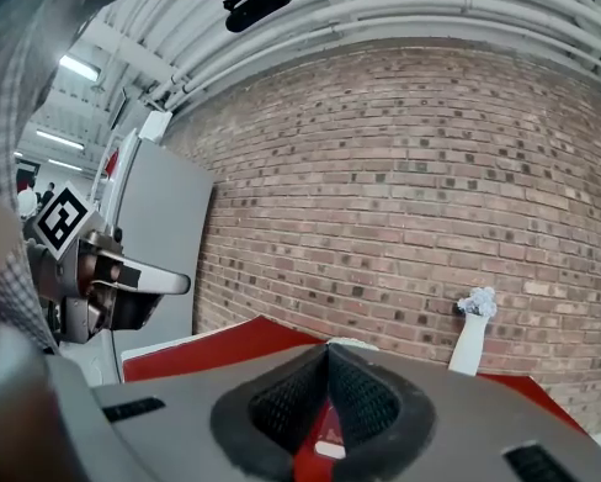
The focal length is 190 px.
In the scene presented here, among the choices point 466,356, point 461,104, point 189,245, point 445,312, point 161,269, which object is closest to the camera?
point 161,269

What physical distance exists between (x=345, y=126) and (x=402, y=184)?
1.364 feet

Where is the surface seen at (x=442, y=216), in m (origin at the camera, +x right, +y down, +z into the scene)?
(0.514, -0.099, 0.562)

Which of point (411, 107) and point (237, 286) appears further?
point (237, 286)

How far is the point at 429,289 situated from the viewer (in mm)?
550

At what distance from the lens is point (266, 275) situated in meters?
0.904

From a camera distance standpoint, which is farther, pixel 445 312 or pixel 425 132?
pixel 425 132

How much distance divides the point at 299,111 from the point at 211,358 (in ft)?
4.006

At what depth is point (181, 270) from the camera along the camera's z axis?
101.3 cm

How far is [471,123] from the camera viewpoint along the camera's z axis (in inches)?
20.85

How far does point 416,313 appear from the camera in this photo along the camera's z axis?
1.826 feet

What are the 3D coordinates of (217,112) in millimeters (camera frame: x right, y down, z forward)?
(-773, -1154, 1484)

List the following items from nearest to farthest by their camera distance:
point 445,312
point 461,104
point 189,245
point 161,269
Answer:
point 161,269, point 445,312, point 461,104, point 189,245

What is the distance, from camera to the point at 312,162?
875 mm

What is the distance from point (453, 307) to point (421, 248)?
0.806ft

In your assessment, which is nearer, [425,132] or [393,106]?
[425,132]

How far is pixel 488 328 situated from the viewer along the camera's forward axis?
0.414m

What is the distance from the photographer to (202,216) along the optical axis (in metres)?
1.106

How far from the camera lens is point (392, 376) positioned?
0.187ft

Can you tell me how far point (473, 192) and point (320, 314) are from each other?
0.780 meters

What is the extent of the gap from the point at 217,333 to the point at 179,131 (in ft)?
7.758

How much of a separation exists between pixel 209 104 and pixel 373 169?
1.887m

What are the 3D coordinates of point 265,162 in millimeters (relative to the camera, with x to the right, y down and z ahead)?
(-205, -448, 1032)
